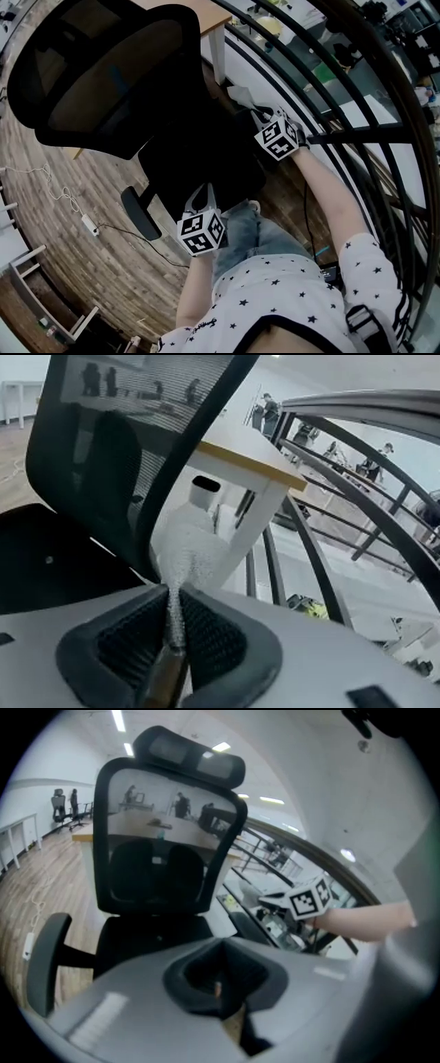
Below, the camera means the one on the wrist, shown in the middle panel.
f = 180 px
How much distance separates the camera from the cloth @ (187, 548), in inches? Estimated at 4.8 inches.
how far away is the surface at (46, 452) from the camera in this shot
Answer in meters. Looks like 0.257 meters.
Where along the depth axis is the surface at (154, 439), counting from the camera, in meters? Around 0.231 meters.
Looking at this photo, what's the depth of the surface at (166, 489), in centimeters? 24.5 centimeters, roughly.
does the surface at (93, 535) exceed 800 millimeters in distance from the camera no
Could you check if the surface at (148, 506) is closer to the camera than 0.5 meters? yes
